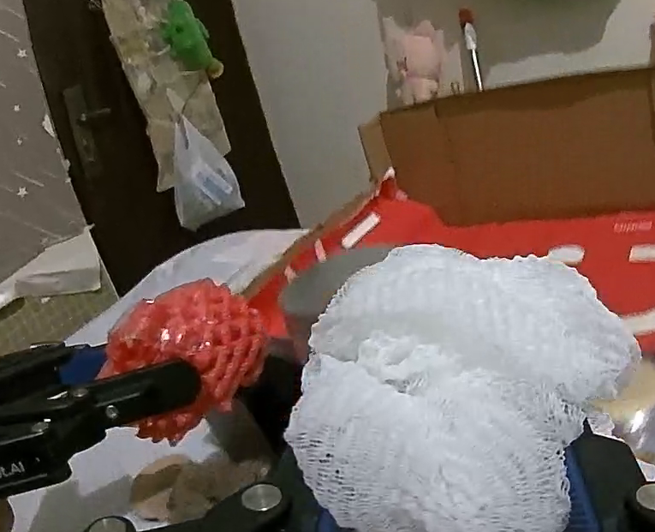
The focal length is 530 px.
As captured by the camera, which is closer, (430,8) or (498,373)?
(498,373)

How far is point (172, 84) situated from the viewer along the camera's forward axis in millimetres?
1510

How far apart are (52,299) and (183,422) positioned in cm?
118.2

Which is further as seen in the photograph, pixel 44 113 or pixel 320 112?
pixel 320 112

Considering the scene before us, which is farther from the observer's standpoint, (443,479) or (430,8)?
(430,8)

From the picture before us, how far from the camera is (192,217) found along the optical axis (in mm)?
1547

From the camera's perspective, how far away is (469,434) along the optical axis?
8.0 cm

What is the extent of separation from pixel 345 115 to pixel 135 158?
0.70 meters

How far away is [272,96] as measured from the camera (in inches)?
72.67

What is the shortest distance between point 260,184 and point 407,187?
54.18 inches

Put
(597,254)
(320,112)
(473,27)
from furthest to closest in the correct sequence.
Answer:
1. (320,112)
2. (473,27)
3. (597,254)

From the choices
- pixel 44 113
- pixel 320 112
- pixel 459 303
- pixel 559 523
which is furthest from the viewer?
pixel 320 112

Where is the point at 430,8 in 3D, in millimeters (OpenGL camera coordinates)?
(263, 736, -1367)

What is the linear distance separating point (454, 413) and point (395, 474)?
0.56 inches

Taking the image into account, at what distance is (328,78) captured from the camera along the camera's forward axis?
168.1 cm

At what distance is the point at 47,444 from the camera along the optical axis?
0.14 meters

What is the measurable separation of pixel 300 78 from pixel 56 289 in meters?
1.05

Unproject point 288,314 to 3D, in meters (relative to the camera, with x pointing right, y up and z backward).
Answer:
(-0.015, -0.018, -0.194)

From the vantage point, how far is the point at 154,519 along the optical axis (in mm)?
290

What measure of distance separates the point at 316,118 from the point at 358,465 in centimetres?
178.4

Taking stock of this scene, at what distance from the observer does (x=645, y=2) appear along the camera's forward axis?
1.02 metres

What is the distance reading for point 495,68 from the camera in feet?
4.42

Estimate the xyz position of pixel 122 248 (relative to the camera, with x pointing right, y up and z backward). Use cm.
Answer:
(-58.6, 4.8, -142.3)
